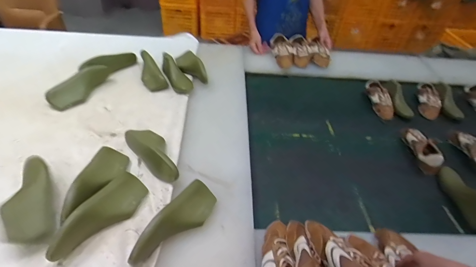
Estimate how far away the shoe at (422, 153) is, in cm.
104.1
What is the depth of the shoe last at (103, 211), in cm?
65.9
